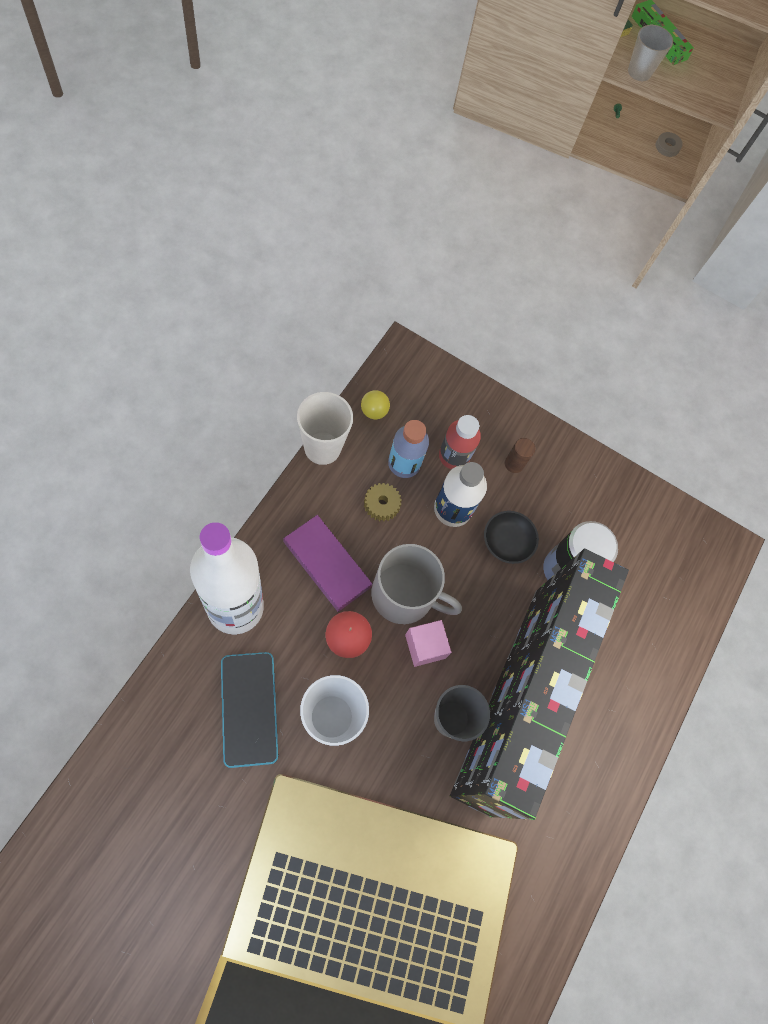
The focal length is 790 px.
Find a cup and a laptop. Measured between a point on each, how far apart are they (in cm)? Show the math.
Cup: pixel (324, 425), depth ≈ 115.8 cm
Laptop: pixel (361, 916), depth ≈ 95.1 cm
Difference in the image plane ≈ 61.3 cm
Depth difference = 115.8 - 95.1 = 20.7 cm
Straight-line distance = √(difference in the image plane² + depth difference²) = √(61.3² + 20.7²) = 64.7 cm
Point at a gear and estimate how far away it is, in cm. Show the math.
Location: (387, 497)
Edge pixels: (364, 502), (400, 502)
Size in pixels = 400 - 364 = 36 px
Physical size ≈ 5.1 cm
Distance = focal length · physical size / size in pixels = 790 · 5.1 / 36 = 111.9 cm
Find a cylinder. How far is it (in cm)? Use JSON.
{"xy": [519, 455], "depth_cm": 113.5}
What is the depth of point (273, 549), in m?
1.109
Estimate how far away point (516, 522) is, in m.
1.153
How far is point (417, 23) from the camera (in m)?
2.363
